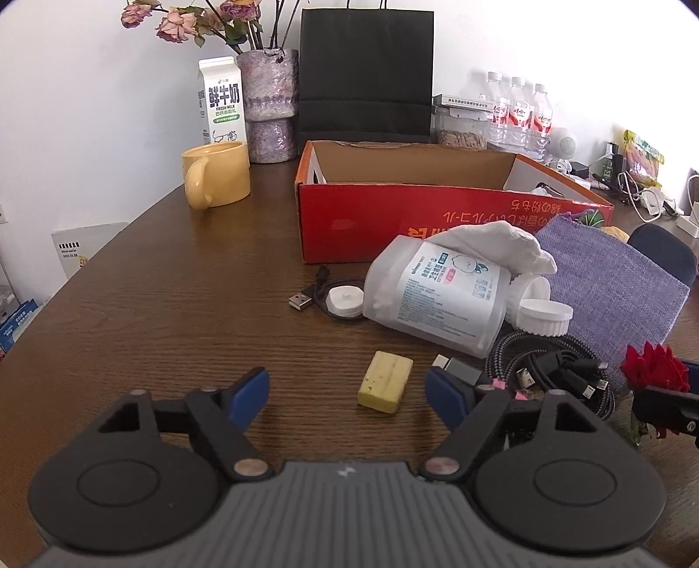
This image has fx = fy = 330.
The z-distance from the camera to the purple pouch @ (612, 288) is 17.6 cm.
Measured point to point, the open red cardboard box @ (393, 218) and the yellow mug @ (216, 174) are 26.1 cm apart.
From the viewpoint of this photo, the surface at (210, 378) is 17.6 cm away.
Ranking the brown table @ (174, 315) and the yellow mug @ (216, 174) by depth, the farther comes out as the yellow mug.
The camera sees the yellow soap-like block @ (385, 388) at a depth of 15.9 cm.
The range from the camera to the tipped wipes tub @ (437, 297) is 17.6 cm.
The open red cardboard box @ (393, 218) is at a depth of 25.4 cm.
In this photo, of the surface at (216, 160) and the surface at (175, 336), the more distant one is the surface at (216, 160).
